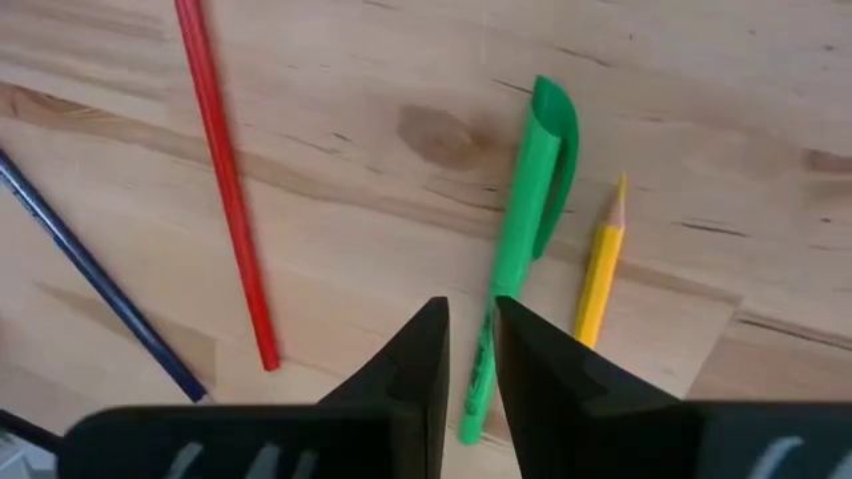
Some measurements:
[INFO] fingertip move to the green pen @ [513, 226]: right 0.013 m, up 0.014 m, forward 0.029 m
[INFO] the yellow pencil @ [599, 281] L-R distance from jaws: right 0.041 m
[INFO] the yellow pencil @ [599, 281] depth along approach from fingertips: 0.026 m
